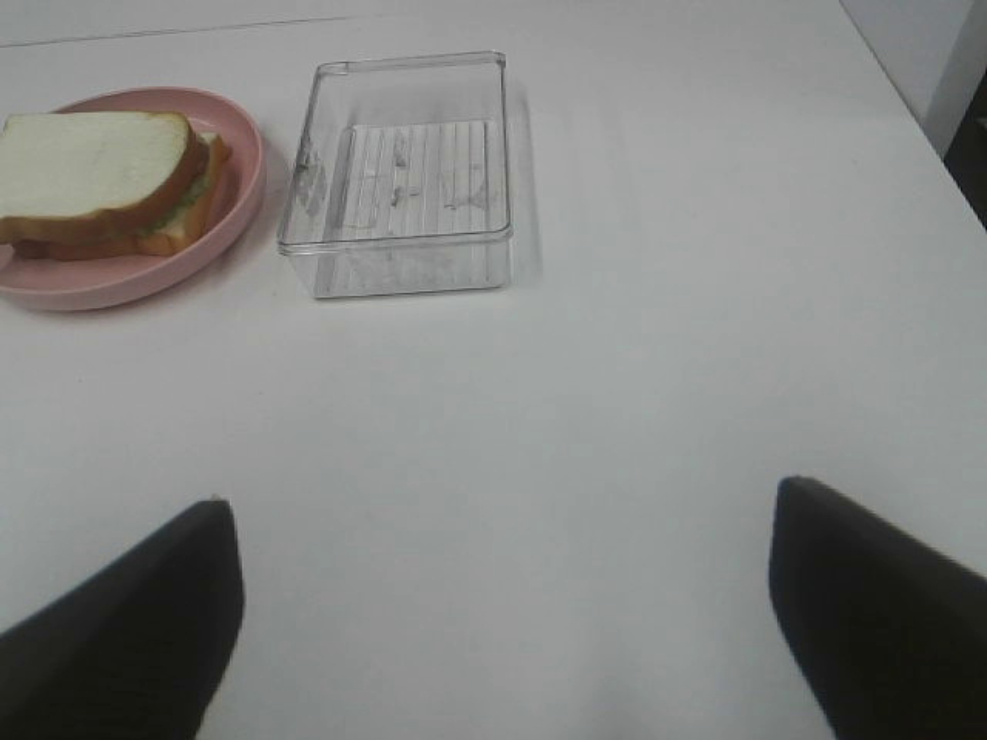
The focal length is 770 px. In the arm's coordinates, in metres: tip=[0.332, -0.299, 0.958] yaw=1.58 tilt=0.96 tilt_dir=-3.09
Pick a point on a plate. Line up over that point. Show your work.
Plate: pixel (230, 216)
Spot straight below the gripper: below the image
Offset right in the image ≈ -0.167 m
Offset up in the image ≈ 0.295 m
Image right, in the arm's axes = (cos(yaw), sin(yaw)) = (cos(1.58), sin(1.58)) = (-0.009, 1.000)
Image up, in the arm's axes = (-sin(yaw), cos(yaw)) = (-1.000, -0.009)
Move = offset right × image right + offset up × image up = -0.167 × (-0.009, 1.000) + 0.295 × (-1.000, -0.009) = (-0.293, -0.170) m
Target = tip + move = (0.332, -0.299) + (-0.293, -0.170) = (0.039, -0.469) m
Length of the move = √((-0.293)² + (-0.170)²) = 0.339 m
Lined up before moving (within 0.02 m)? 0.339 ≥ 0.02, so no
